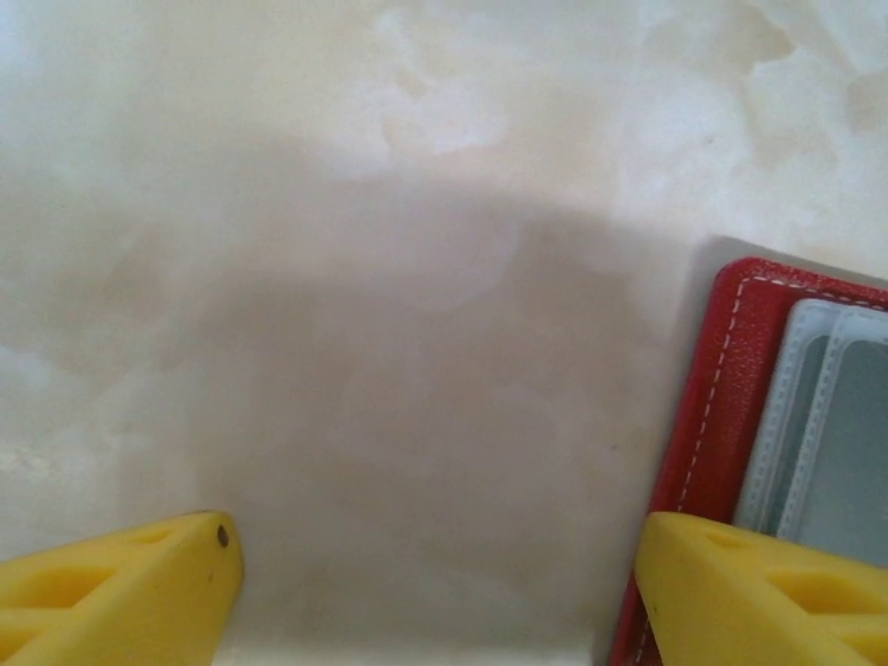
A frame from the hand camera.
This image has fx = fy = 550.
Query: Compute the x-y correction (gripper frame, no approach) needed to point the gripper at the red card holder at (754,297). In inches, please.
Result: 2.1 in to the right, 1.5 in up
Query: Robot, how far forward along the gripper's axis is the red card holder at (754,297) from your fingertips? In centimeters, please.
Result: About 1.5 cm
